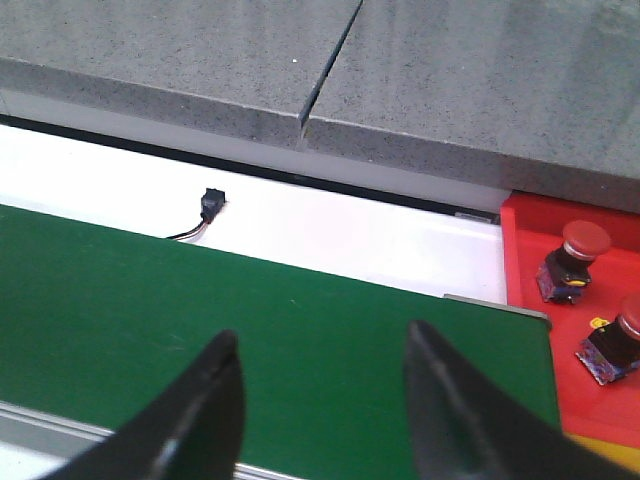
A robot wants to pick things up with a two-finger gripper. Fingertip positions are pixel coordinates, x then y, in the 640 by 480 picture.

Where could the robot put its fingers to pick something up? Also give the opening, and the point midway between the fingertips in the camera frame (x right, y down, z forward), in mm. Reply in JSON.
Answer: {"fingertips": [[540, 242], [608, 277]], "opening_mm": 60, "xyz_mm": [225, 27, 435]}

